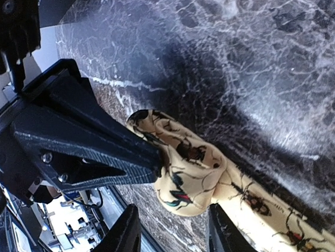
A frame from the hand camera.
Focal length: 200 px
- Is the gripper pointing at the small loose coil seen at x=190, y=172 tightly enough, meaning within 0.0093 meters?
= no
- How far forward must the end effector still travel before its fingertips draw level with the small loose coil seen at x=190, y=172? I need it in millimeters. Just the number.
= 9
